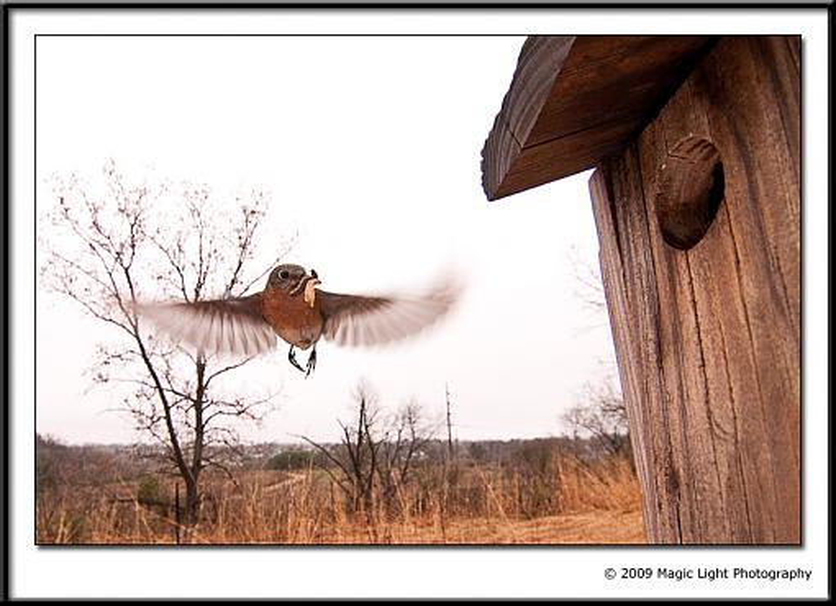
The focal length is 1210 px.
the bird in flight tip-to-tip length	24 centimeters
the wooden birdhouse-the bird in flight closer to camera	the wooden birdhouse
